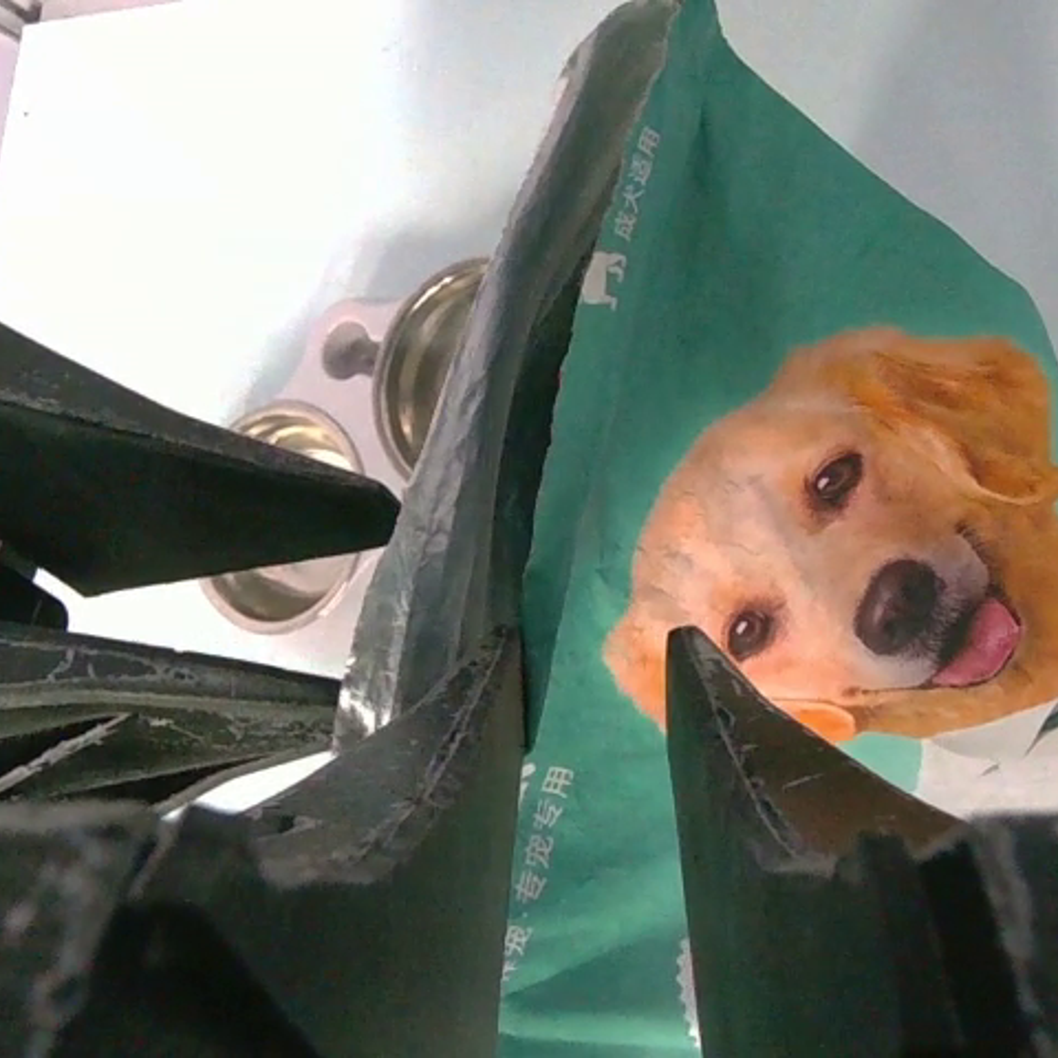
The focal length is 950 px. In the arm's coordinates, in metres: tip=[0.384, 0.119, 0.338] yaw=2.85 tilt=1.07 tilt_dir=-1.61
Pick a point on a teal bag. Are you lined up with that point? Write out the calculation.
Teal bag: pixel (812, 497)
Going straight down, the gripper lands at: (591, 644)
Gap right in the image ≈ 0.023 m
Gap up in the image ≈ 0.030 m
Image right, in the arm's axes = (cos(yaw), sin(yaw)) = (cos(2.85), sin(2.85)) = (-0.958, 0.287)
Image up, in the arm's axes = (-sin(yaw), cos(yaw)) = (-0.287, -0.958)
Move = gap right × image right + gap up × image up = 0.023 × (-0.958, 0.287) + 0.030 × (-0.287, -0.958) = (-0.031, -0.022) m
Target = tip + move = (0.384, 0.119) + (-0.031, -0.022) = (0.353, 0.097) m
Length of the move = √((-0.031)² + (-0.022)²) = 0.038 m
Lined up (within 0.02 m)? 0.038 ≥ 0.02, so no
